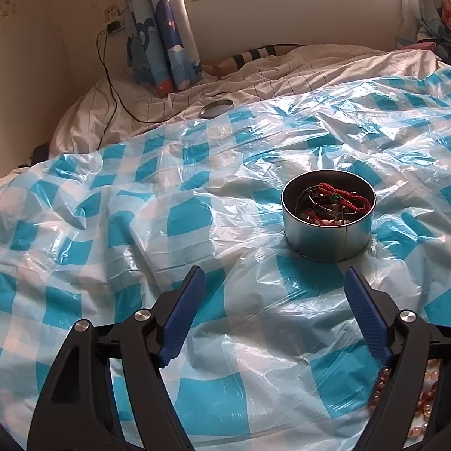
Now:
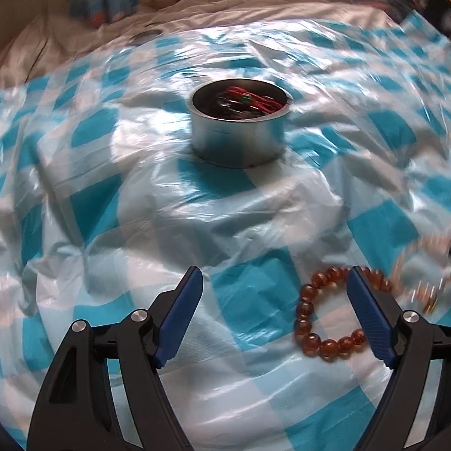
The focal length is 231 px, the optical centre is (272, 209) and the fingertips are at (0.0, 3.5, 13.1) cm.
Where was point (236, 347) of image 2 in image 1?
[327, 416]
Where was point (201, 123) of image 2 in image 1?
[296, 225]
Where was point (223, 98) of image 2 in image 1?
[312, 192]
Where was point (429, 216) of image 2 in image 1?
out of view
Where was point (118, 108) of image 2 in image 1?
[209, 198]
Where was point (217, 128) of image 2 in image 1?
[313, 232]
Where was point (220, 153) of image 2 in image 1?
[314, 251]
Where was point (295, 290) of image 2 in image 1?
[378, 370]
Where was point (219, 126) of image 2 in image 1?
[314, 231]
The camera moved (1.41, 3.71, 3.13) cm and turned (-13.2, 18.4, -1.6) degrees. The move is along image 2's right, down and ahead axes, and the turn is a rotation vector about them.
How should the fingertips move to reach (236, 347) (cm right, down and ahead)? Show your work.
Match in image 1: (327, 416)
Lens distortion: too large to triangulate
Estimated depth ~ 11.4 cm
Right of the camera ~ -2.1 cm
Down from the camera ~ 7.9 cm
From the fingertips = (right, down, depth) - fingertips = (-2.1, 7.9, 11.4) - (0.0, 3.5, 13.1) = (-2.1, 4.4, -1.7) cm
Would closing now pinch that exact spot? no
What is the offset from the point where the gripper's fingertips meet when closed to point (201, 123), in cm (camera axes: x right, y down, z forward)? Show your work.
Match in image 1: (296, 225)
Lens distortion: too large to triangulate
Estimated depth ~ 17.2 cm
Right of the camera ~ -5.8 cm
Down from the camera ~ -7.0 cm
From the fingertips = (right, down, depth) - fingertips = (-5.8, -7.0, 17.2) - (0.0, 3.5, 13.1) = (-5.8, -10.5, 4.1) cm
Would closing now pinch that exact spot? no
